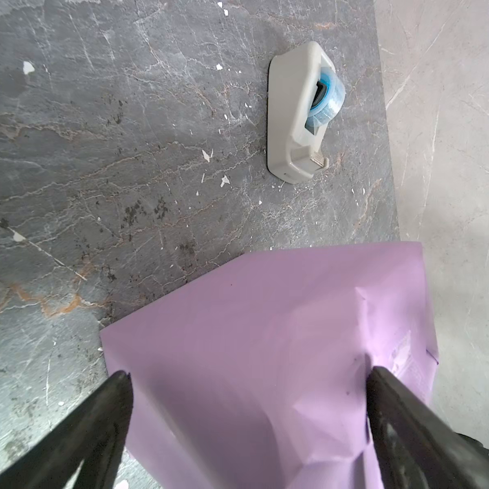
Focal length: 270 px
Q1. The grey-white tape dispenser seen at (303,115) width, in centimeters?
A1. around 6.6 centimeters

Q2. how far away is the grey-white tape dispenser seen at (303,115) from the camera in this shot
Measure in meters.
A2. around 0.256 meters

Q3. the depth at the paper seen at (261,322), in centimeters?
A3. around 10.0 centimeters

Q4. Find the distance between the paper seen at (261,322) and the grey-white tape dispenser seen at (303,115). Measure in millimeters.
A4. around 211 millimeters

